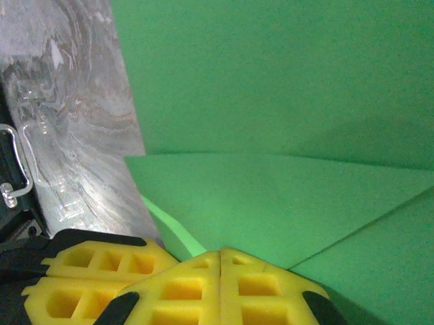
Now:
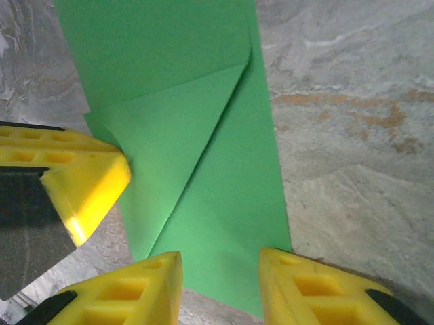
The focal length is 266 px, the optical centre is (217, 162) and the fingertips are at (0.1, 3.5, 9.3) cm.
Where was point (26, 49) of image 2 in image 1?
[80, 70]
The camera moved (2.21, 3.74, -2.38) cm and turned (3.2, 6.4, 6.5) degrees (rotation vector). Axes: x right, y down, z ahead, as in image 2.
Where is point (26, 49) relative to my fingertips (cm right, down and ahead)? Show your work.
In image 1: (80, 70)
Lens distortion: small
Without the rotation = (80, 70) rotated by (-3.2, -6.4, -6.5) degrees = (33, 99)
Disparity in y = 99 - 49 = 50 px
Pixels from centre = 99 - 162 = -63 px
Depth = (focal length * move down - pixels from centre * move ahead) / disparity = (266 * 3.74 - (-63) * (-2.38)) / 50 = (994.84 - 149.94) / 50 = 844.9 / 50 = 16.9 cm
Right of the camera ~ -12.4 cm
Down from the camera ~ -7.3 cm
Offset = (right, down, depth) - fingertips = (-12.4, -7.3, 16.9) - (0.1, 3.5, 9.3) = (-12.5, -10.8, 7.6) cm
Would the fingertips close on that exact spot? no
